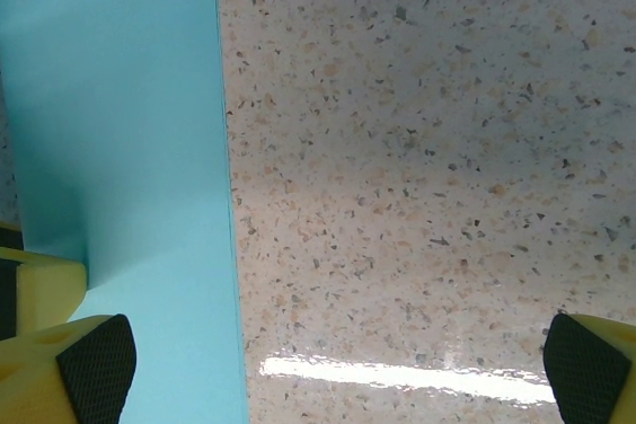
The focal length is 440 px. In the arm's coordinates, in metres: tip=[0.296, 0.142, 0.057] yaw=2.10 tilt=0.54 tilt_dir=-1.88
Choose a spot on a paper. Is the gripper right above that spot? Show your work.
Paper: at (127, 158)
Spot straight below the gripper: (396, 273)
Offset right in the image ≈ -0.109 m
Offset up in the image ≈ 0.036 m
Image right, in the arm's axes = (cos(yaw), sin(yaw)) = (cos(2.10), sin(2.10)) = (-0.505, 0.863)
Image up, in the arm's axes = (-sin(yaw), cos(yaw)) = (-0.863, -0.505)
Move = offset right · image right + offset up · image up = -0.109 · (-0.505, 0.863) + 0.036 · (-0.863, -0.505) = (0.024, -0.112) m
Goal = tip + move = (0.296, 0.142) + (0.024, -0.112) = (0.320, 0.030) m
Length of the move = √(0.024² + (-0.112)²) = 0.115 m
Lined up (within 0.02 m)? 0.115 ≥ 0.02, so no
